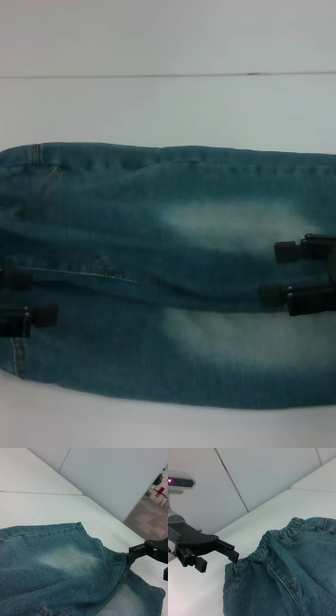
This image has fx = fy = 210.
Prompt: Along the viewing direction, how far away is the leg hem near (122, 556)? Tell me briefly.
Response: Depth: 45.6 cm.

Prompt: Check: the point at (50, 458) nearer than 200 cm to camera?
Response: yep

Prompt: I'd like the distance from the camera to the point at (138, 461). Tell me briefly.
Response: Depth: 84.6 cm.

